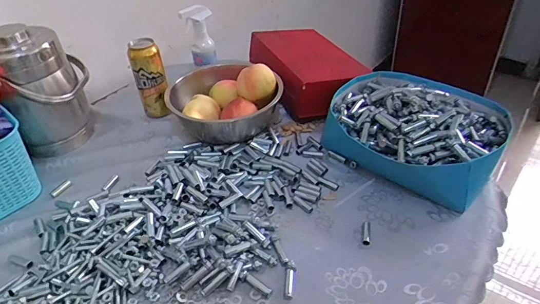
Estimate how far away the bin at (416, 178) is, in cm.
70.4
